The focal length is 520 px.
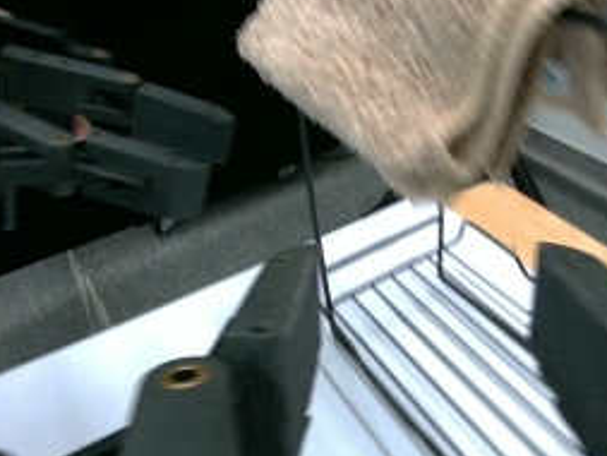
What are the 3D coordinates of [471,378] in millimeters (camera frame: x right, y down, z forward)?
(117, 104, 347)

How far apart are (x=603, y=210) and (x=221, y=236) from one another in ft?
3.668

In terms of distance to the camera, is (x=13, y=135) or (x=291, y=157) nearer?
(x=13, y=135)

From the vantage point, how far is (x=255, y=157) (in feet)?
5.327

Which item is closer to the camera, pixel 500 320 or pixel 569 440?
pixel 569 440

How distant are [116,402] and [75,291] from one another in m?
1.218

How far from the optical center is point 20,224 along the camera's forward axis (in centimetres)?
142.9

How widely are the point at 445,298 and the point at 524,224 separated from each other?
0.146m

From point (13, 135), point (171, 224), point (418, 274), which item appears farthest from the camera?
point (171, 224)

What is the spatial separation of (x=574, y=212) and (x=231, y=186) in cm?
102.5

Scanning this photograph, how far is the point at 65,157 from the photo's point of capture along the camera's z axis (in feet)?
0.630

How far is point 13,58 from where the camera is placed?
0.212m

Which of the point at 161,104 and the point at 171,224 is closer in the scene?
the point at 161,104

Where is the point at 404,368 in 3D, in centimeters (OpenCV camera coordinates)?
(7.2, 10.0, 36.2)

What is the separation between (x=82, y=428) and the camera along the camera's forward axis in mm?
370

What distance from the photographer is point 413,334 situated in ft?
1.265

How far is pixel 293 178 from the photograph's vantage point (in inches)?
71.51

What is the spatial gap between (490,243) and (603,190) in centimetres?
124.3

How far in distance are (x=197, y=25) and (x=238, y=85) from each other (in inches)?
7.56

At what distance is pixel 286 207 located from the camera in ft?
5.542

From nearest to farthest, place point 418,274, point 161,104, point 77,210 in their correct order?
point 161,104, point 418,274, point 77,210

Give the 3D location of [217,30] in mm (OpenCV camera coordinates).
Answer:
(-202, -478, 1324)

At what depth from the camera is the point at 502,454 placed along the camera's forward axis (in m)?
0.299
